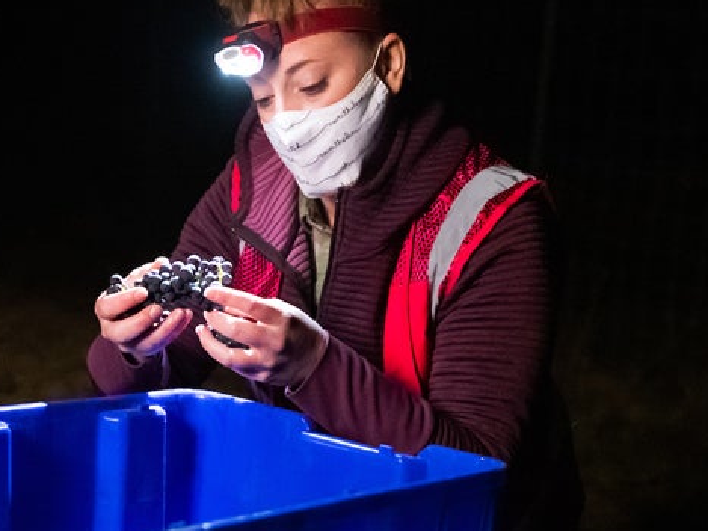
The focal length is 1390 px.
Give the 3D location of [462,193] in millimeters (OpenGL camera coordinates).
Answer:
(161, 107, -2094)

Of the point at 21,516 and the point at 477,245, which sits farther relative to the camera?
the point at 477,245

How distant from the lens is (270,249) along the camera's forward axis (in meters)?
2.23

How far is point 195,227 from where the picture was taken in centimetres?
245

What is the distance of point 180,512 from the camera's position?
6.00 feet

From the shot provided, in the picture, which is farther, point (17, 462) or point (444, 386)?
point (444, 386)

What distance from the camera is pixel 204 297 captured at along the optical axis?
1807 mm

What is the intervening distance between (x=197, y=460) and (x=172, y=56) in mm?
7990

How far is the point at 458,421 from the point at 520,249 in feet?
0.91

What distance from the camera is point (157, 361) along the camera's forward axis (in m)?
2.15

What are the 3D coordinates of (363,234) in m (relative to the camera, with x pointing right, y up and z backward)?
(0.01, 0.05, -2.14)

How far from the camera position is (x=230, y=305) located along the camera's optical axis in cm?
168

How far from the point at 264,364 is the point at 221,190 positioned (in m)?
0.77

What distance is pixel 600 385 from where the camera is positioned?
19.6 feet

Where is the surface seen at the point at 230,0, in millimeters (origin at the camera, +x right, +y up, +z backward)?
(-191, 408, -2147)

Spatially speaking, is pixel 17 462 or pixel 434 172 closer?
pixel 17 462

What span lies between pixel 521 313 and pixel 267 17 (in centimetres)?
58

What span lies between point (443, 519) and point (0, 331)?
16.8ft

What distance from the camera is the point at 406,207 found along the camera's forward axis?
2.11 m

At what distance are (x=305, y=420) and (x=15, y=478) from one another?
359mm

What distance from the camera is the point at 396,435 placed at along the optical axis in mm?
1786
